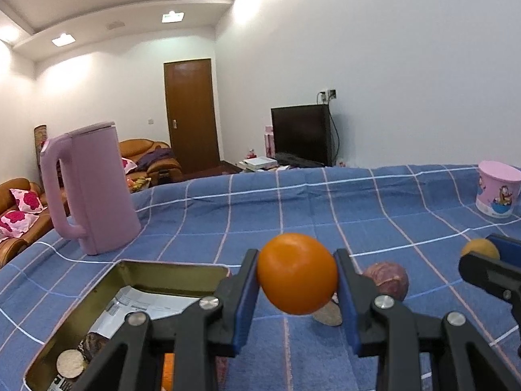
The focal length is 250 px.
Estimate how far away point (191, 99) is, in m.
3.87
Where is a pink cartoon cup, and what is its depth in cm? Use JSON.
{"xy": [498, 188], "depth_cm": 32.8}
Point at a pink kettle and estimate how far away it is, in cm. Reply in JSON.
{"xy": [102, 206], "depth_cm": 31.4}
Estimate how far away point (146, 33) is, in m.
3.01
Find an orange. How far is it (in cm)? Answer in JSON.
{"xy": [295, 268], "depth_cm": 9.8}
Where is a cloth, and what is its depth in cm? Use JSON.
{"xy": [414, 217], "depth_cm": 38.5}
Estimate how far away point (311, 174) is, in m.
0.46
